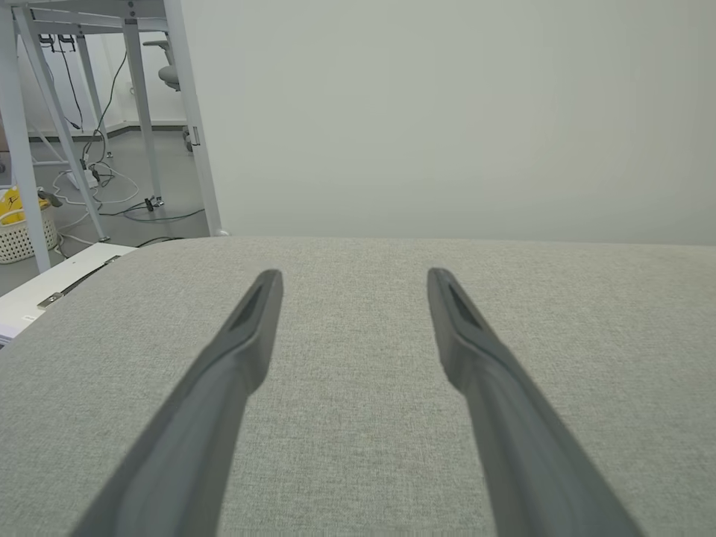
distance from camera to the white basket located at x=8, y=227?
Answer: ~1.119m
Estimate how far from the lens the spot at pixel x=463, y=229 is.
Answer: ~0.713m
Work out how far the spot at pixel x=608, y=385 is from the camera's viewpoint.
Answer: ~0.265m
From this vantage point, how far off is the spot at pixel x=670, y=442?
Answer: ~0.229m
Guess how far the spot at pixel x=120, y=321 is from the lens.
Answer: ~0.333m
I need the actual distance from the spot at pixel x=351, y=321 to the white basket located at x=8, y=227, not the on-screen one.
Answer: ~1.420m
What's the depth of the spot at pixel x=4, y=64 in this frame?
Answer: ~0.745m
